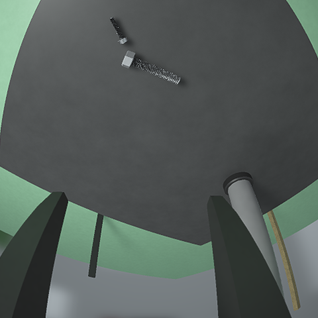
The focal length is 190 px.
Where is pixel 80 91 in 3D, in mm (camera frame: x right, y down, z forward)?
(-146, -126, 319)

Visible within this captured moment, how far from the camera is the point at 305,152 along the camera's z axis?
0.446 metres

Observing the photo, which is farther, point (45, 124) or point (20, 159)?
point (20, 159)

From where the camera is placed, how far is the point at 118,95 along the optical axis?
330 mm

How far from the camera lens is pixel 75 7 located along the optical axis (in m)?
0.212

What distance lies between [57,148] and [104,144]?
12.2 centimetres

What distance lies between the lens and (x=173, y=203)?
0.579 meters

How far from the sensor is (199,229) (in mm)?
723

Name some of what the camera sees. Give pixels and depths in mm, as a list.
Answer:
- bolt (149, 67): 281 mm

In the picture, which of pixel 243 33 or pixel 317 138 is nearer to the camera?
pixel 243 33

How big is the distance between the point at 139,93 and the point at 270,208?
654mm

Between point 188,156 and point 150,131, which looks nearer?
point 150,131

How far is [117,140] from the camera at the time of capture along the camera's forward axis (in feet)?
1.325

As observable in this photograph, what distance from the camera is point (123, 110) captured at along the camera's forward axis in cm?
35.3

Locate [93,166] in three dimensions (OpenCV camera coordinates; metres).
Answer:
(-0.164, 0.017, 0.455)

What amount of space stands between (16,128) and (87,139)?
0.616ft

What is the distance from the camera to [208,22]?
243 mm

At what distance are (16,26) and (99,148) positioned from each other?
1.155 metres
